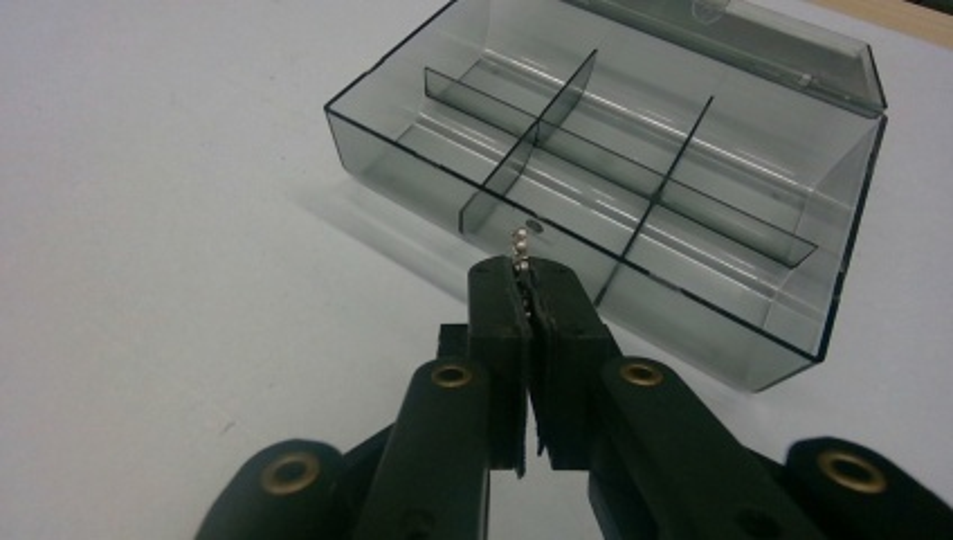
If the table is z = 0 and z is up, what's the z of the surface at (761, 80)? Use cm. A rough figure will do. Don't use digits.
four centimetres
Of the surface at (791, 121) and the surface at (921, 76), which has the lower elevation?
the surface at (921, 76)
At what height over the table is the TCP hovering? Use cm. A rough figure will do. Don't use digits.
seven centimetres
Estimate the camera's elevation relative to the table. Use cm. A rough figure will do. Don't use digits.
seventeen centimetres
